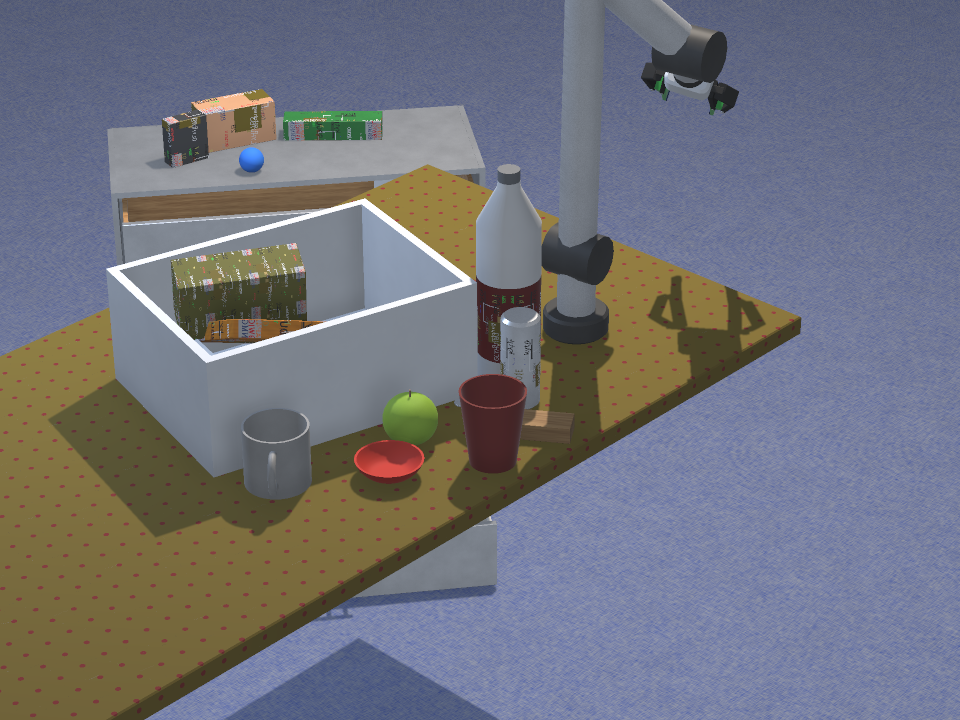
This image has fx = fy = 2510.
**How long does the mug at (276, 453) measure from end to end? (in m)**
0.12 m

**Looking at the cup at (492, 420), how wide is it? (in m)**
0.07 m

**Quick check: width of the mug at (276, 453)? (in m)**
0.08 m

